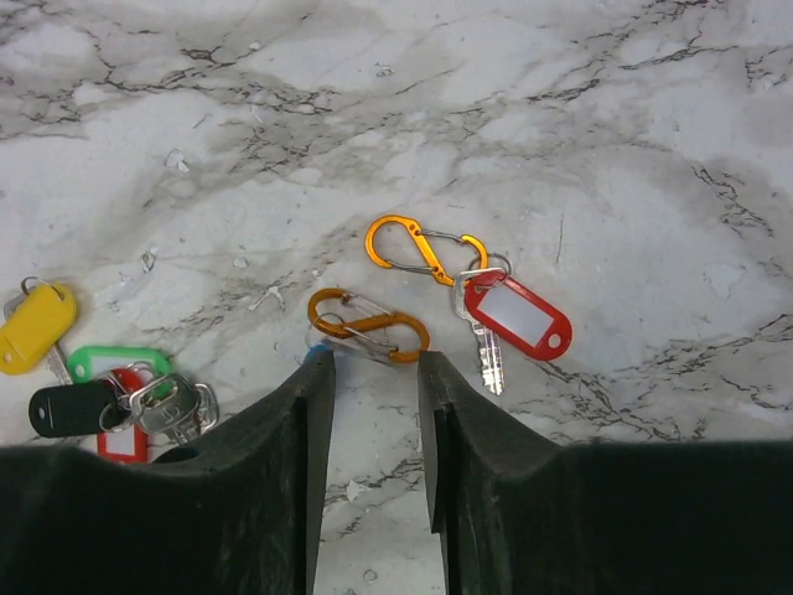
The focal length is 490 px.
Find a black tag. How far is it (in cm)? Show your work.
Position in the image: (74, 407)
Edge pixels: (72, 385), (79, 435)
Size in pixels = √((79 - 72)² + (435 - 385)²) = 50 px
Actual size ≈ 2.2 cm
Distance from the camera = focal length · actual size / size in pixels = 490 · 2.2 / 50 = 21.6 cm
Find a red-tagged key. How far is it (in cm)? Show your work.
Position in the image: (514, 316)
Edge pixels: (470, 281), (566, 349)
Size in pixels = √((566 - 470)² + (349 - 281)²) = 118 px
Actual size ≈ 4.9 cm
Distance from the camera = focal length · actual size / size in pixels = 490 · 4.9 / 118 = 20.3 cm
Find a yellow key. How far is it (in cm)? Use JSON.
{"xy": [35, 325], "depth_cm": 20.8}
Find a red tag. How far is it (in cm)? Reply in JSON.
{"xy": [118, 436], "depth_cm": 20.9}
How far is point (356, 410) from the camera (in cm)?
20.7
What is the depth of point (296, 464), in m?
0.090
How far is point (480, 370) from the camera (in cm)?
20.4
